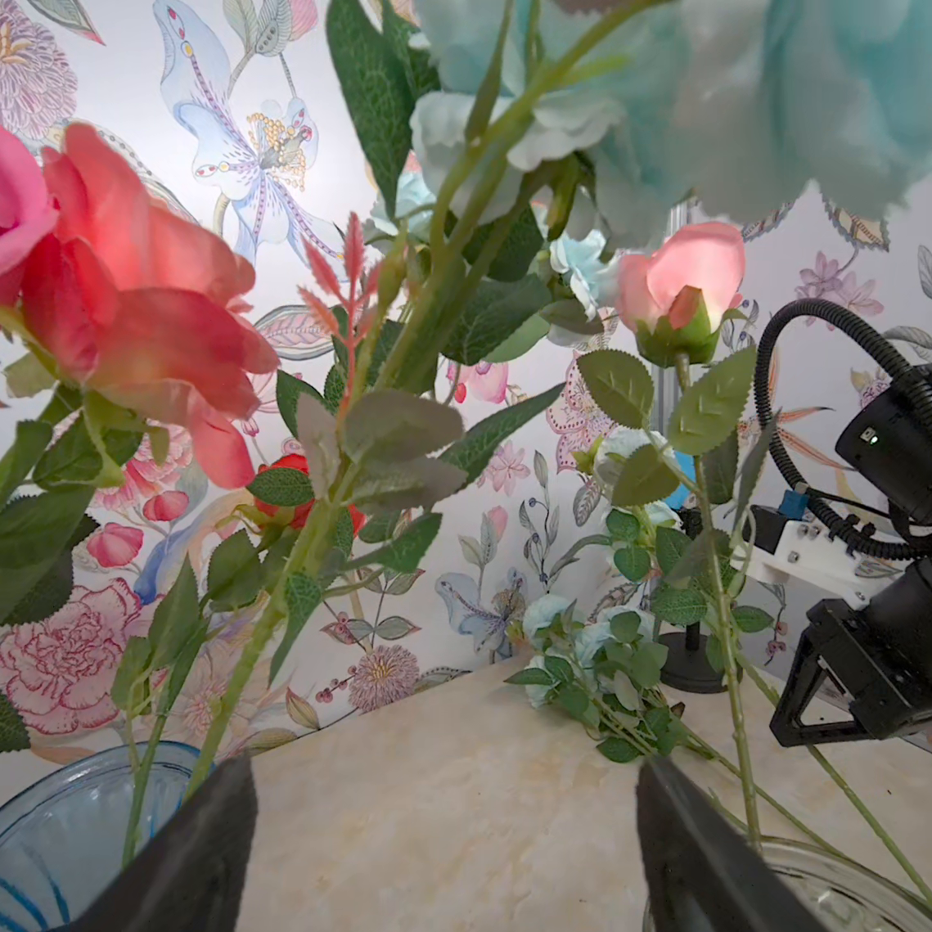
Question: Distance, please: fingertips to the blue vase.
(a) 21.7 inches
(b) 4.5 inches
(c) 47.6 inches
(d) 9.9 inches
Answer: d

